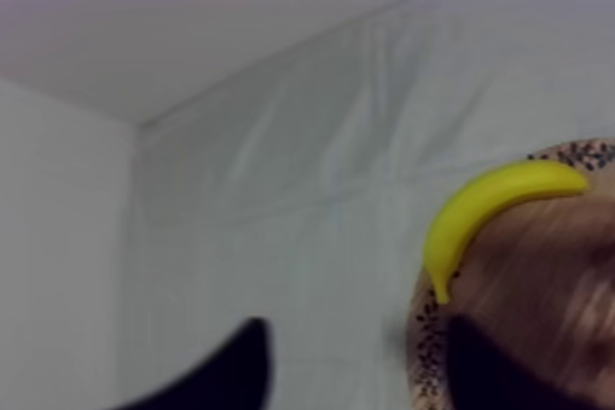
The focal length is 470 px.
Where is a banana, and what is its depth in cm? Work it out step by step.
Position in the image: (488, 206)
Opposite edges: (424, 269), (556, 162)
Span in the image = sqrt((556 - 424)^2 + (269 - 162)^2) = 170 px
Actual span: about 13.2 cm
Distance = focal length * actual span / span in the image = 470 * 13.2 / 170 = 36.5 cm
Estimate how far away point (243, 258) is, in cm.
51.9
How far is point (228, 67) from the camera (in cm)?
57.4
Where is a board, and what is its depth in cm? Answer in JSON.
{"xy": [609, 292], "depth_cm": 31.7}
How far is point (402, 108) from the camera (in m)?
0.448
